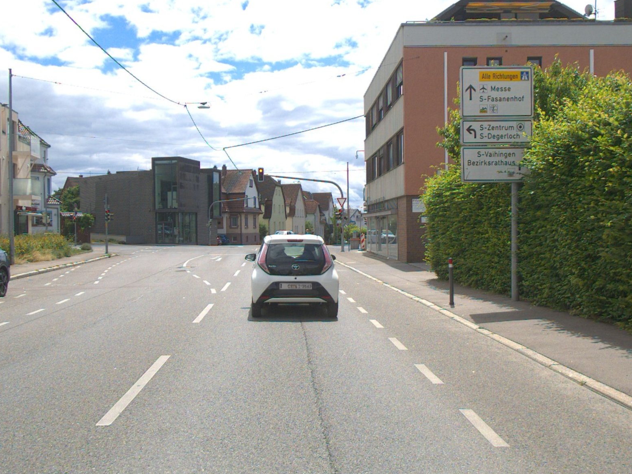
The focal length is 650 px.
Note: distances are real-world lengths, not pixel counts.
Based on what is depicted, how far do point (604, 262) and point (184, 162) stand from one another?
70.3 metres

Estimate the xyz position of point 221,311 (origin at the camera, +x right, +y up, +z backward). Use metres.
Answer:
(-1.85, -1.39, -12.79)

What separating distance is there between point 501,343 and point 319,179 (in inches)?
1654

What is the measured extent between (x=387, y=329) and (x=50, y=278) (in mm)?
17099

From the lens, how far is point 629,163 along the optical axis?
8833mm

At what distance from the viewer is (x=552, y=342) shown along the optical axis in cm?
890

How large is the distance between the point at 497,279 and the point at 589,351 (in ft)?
23.4

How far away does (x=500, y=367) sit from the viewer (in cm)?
757

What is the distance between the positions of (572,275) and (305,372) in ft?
19.3

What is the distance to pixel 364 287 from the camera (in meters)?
18.6

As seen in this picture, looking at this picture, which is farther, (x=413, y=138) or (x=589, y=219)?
(x=413, y=138)

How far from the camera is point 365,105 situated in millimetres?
45900

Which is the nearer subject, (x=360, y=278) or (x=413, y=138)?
(x=360, y=278)

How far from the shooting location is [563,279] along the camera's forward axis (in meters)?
11.8

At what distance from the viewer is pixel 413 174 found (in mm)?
30063

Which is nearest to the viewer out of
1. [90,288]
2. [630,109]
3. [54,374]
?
[54,374]

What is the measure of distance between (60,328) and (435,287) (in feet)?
33.2

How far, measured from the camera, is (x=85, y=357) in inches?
317

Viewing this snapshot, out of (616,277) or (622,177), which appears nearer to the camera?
(622,177)

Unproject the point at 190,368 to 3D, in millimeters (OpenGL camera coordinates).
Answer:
(-1431, -1426, -7464)

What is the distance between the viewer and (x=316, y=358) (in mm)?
8003

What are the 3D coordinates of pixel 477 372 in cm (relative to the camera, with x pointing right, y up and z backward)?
(180, -144, -729)

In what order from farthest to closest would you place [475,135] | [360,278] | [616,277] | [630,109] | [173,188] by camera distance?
[173,188] > [360,278] > [475,135] > [616,277] > [630,109]
